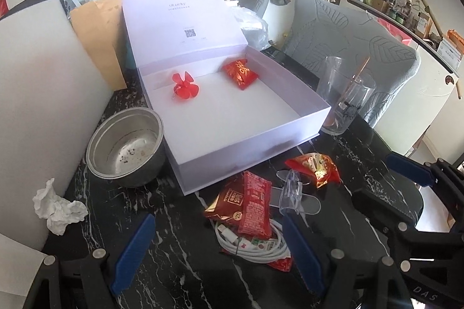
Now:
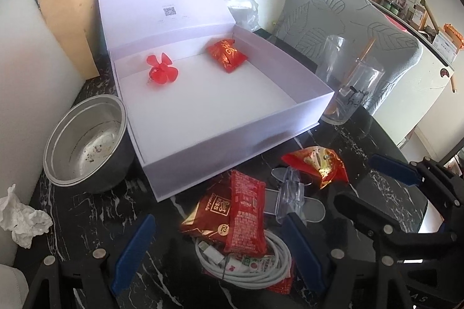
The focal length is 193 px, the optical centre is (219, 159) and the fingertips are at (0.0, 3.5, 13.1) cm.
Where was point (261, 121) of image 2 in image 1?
[270, 131]
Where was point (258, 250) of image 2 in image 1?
[264, 233]
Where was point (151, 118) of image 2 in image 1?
[177, 128]
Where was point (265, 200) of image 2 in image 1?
[270, 195]
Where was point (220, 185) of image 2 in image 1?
[235, 183]
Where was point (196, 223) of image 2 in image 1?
[216, 210]
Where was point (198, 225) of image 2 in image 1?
[218, 212]
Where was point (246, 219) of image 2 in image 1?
[255, 208]
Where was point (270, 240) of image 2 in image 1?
[274, 226]
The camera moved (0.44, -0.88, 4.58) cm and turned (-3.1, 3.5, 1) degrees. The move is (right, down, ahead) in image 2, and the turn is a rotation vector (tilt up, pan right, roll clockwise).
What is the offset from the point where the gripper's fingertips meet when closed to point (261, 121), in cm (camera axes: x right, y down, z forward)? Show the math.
In image 1: (270, 131)
Lens distortion: small
Without the rotation = (270, 131) rotated by (3.1, -3.5, -1) degrees = (257, 120)
Disparity in x = 257 - 261 = -4 px, too small to triangulate
Depth by eye: about 15.4 cm
Right of the camera: about 3.4 cm
Down from the camera: about -3.2 cm
Offset = (right, down, depth) - fingertips = (3.4, -3.2, 15.4) - (0.0, 3.5, 13.1) = (3.4, -6.7, 2.3) cm
Between the fingers? no
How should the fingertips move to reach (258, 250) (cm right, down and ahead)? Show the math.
In image 1: (264, 233)
Lens distortion: too large to triangulate
Depth by eye: about 13.4 cm
Right of the camera: about 3.0 cm
Down from the camera: about 7.0 cm
Offset = (right, down, depth) - fingertips = (3.0, 7.0, 13.4) - (0.0, 3.5, 13.1) = (3.0, 3.5, 0.3) cm
Between the fingers? no
